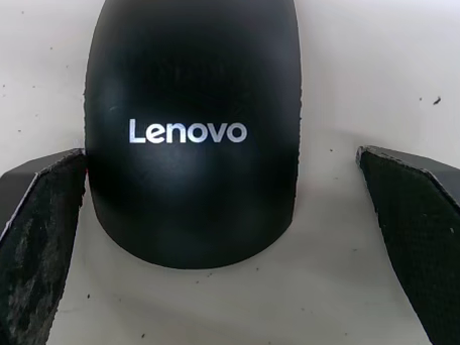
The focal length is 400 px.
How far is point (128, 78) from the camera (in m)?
0.095
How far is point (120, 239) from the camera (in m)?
0.093
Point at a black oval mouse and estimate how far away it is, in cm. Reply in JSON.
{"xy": [193, 86], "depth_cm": 8.9}
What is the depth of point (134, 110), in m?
0.091
